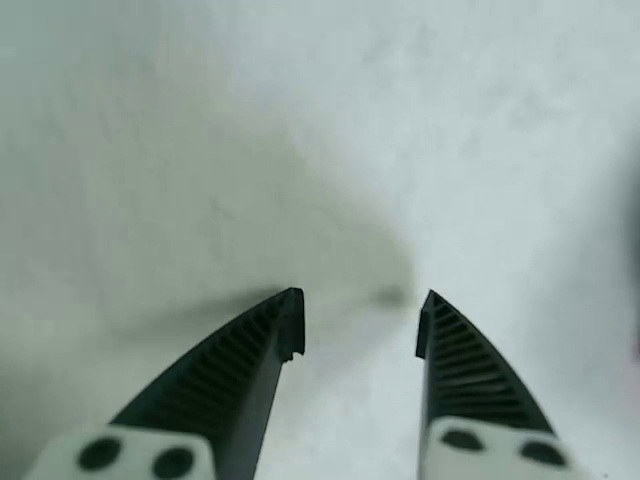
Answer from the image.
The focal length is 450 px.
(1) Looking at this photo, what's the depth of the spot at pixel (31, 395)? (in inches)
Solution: 4.6 in
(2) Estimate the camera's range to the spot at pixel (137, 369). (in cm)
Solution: 12.1 cm
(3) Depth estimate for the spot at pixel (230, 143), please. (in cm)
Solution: 11.7 cm
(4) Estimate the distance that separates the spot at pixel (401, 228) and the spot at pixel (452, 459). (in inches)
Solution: 2.6 in
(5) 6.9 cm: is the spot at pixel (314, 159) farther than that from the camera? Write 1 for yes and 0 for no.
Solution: 1
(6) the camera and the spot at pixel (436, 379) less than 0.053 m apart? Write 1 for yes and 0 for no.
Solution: 0
